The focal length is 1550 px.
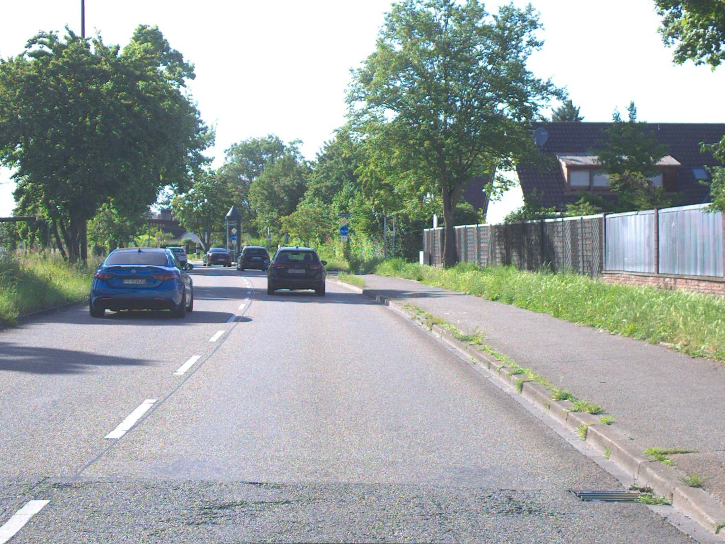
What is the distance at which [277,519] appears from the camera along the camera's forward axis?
8821mm

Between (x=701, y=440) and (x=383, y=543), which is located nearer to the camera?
(x=383, y=543)

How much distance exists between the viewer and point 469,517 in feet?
29.7

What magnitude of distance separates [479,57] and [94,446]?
47219 millimetres

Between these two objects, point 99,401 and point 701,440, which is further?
point 99,401

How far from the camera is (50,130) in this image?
4898cm

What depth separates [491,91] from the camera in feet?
189

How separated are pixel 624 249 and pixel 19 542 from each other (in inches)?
1478

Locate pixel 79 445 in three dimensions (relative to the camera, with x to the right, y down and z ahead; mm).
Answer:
(-2184, 1326, 11927)

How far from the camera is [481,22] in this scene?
60.1 metres

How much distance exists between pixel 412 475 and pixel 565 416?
3774mm

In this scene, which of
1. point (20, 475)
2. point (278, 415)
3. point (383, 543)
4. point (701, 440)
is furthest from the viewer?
point (278, 415)

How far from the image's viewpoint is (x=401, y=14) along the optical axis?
2315 inches

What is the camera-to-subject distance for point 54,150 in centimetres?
4962

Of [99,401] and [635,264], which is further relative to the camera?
[635,264]

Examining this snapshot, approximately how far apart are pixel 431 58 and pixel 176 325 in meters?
28.9

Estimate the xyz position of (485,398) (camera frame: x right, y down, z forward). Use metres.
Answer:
(1.30, 1.33, 16.45)

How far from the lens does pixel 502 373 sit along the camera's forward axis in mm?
19507

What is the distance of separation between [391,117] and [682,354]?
43.6 metres

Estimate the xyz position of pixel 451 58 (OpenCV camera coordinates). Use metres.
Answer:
(3.25, -7.77, 56.93)

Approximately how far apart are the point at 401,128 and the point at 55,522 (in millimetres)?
49117

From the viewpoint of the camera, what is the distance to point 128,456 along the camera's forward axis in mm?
11358

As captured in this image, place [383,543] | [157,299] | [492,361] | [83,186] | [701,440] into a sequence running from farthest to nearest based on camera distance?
[83,186] > [157,299] > [492,361] > [701,440] > [383,543]
